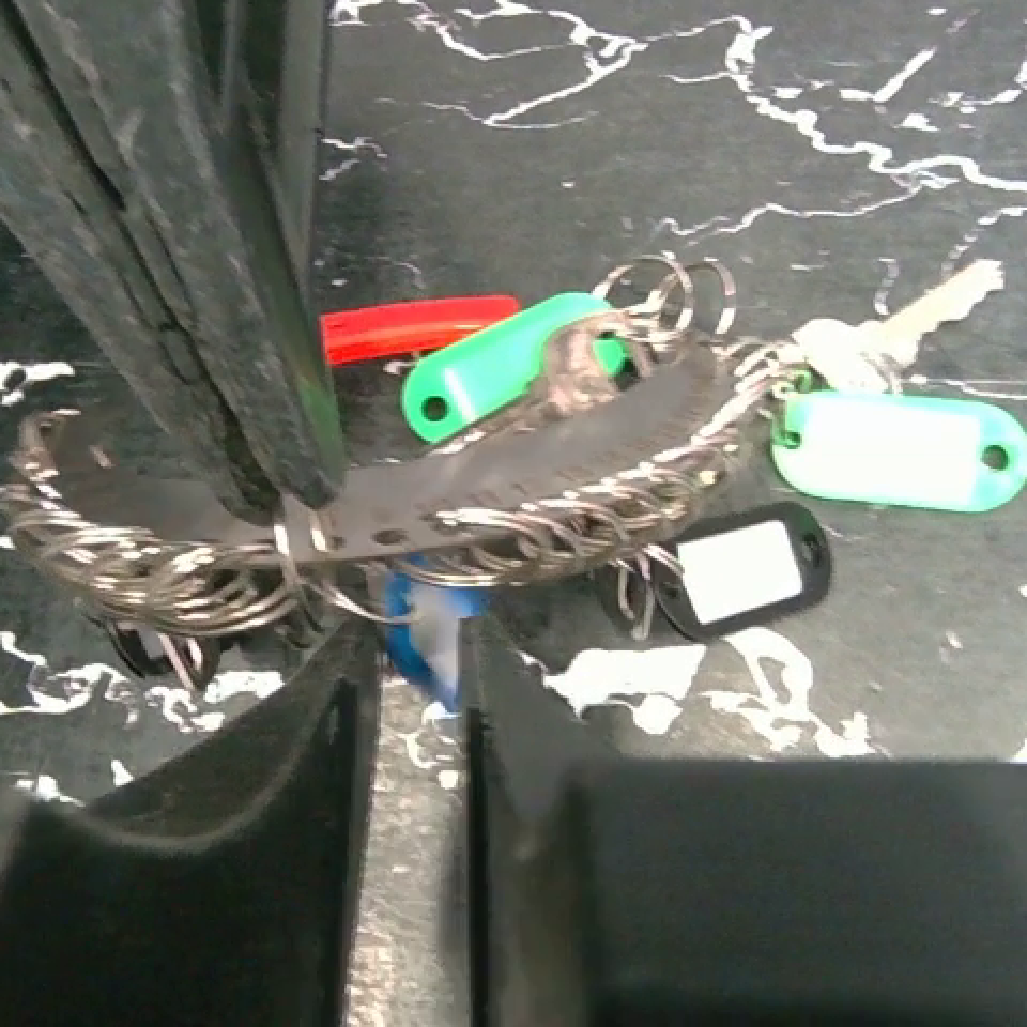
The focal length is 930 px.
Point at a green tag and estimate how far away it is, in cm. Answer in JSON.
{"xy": [899, 450], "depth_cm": 18.4}
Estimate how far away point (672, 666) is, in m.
0.187
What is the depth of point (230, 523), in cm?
13.3
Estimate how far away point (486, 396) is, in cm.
18.4
